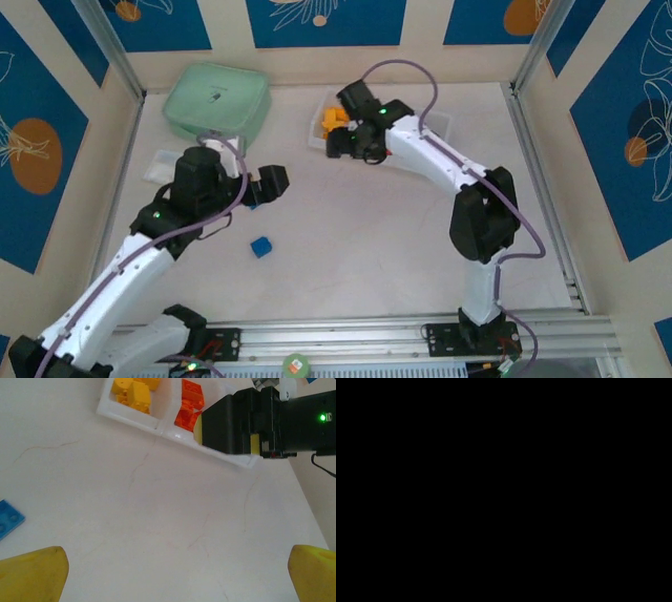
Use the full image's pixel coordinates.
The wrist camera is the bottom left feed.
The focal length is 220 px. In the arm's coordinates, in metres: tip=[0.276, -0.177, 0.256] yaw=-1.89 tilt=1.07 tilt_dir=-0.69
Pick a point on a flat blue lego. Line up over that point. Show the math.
Flat blue lego: at (4, 520)
Where the gripper would land: (71, 584)
Offset right in the image ≈ -0.087 m
Offset up in the image ≈ 0.061 m
Image right, in the arm's axes = (cos(yaw), sin(yaw)) = (cos(-1.89), sin(-1.89)) = (-0.314, -0.949)
Image up, in the arm's axes = (-sin(yaw), cos(yaw)) = (0.949, -0.314)
Move = offset right · image right + offset up · image up = -0.087 · (-0.314, -0.949) + 0.061 · (0.949, -0.314) = (0.085, 0.063) m
Goal = tip + move = (0.276, -0.177) + (0.085, 0.063) = (0.361, -0.114) m
Distance to move = √(0.085² + 0.063²) = 0.106 m
Lined up to begin with (within 0.02 m)? 0.106 ≥ 0.02, so no
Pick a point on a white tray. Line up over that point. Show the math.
White tray: at (132, 419)
Where the gripper would land: (71, 584)
Offset right in the image ≈ 0.039 m
Offset up in the image ≈ 0.255 m
Image right, in the arm's axes = (cos(yaw), sin(yaw)) = (cos(-1.89), sin(-1.89)) = (-0.314, -0.949)
Image up, in the arm's axes = (-sin(yaw), cos(yaw)) = (0.949, -0.314)
Move = offset right · image right + offset up · image up = 0.039 · (-0.314, -0.949) + 0.255 · (0.949, -0.314) = (0.230, -0.117) m
Goal = tip + move = (0.276, -0.177) + (0.230, -0.117) = (0.506, -0.294) m
Distance to move = √(0.230² + (-0.117)²) = 0.258 m
Lined up to begin with (within 0.02 m)? 0.258 ≥ 0.02, so no
